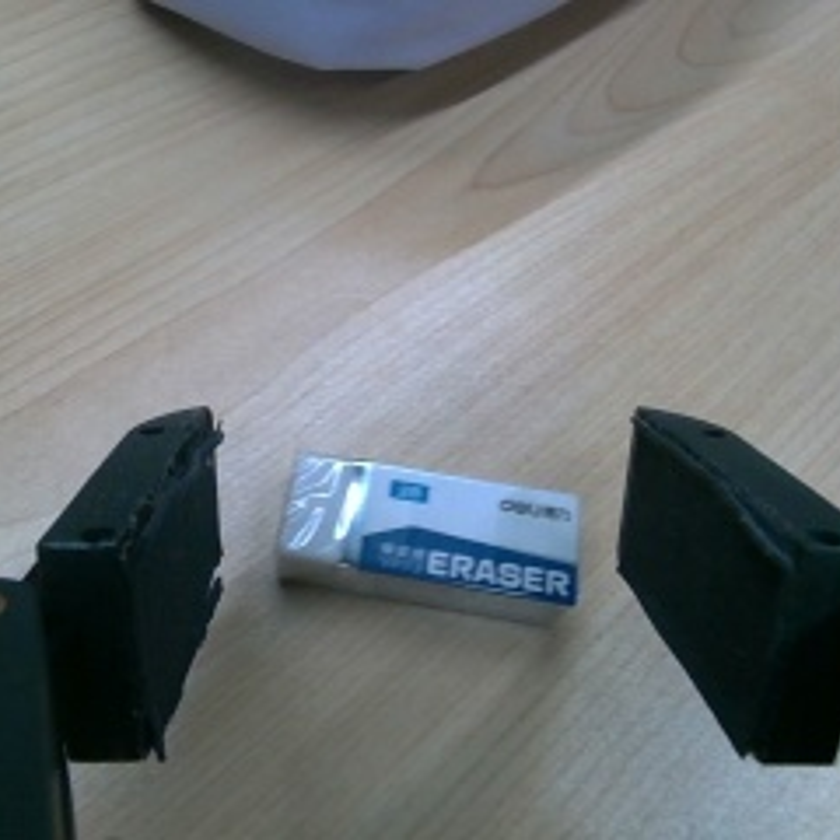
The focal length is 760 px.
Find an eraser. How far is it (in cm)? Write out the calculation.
Position in the image: (393, 533)
Endpoints: (283, 514), (577, 562)
Size in pixels = √((577 − 283)² + (562 − 514)²) = 298 px
Real size ≈ 4.3 cm
Depth = focal length × real size / size in pixels = 760 × 4.3 / 298 = 11.0 cm
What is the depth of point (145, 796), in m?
0.100
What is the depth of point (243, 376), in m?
0.135
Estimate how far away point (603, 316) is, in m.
0.147
